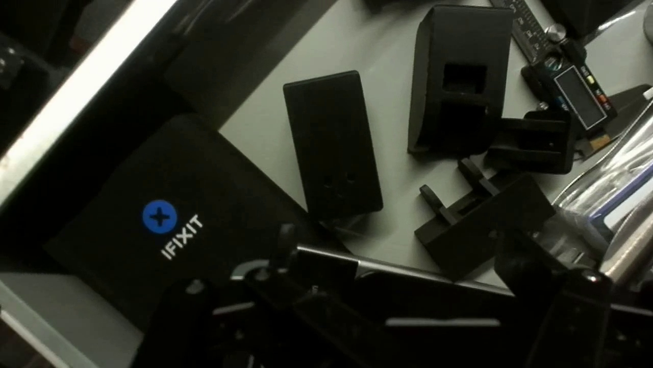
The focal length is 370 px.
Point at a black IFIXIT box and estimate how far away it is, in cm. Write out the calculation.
Pixel: (153, 219)
Edges: (130, 320), (262, 173)
Apparent size = √((262 - 130)² + (320 - 173)²) = 198 px
True size ≈ 12.8 cm
Depth = focal length · true size / apparent size = 370 · 12.8 / 198 = 23.9 cm
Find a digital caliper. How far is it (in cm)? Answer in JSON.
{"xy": [581, 97], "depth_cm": 24.0}
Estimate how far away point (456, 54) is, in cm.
20.7
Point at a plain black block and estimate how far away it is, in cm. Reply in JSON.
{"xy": [332, 143], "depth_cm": 21.5}
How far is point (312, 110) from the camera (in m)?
0.21
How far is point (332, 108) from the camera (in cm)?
21.3
